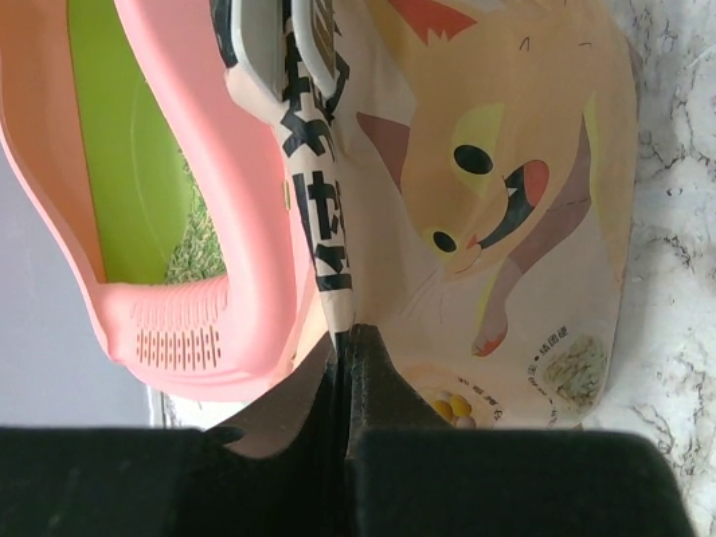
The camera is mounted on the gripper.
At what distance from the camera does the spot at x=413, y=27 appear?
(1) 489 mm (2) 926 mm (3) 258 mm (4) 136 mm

4

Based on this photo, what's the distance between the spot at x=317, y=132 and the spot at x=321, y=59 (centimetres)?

1.5 cm

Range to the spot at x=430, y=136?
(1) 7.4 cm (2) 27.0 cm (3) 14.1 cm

3

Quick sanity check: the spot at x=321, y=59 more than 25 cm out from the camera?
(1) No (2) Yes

1

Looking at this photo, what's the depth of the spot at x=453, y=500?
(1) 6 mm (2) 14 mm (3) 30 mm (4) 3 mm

3

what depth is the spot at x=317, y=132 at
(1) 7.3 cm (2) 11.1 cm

2

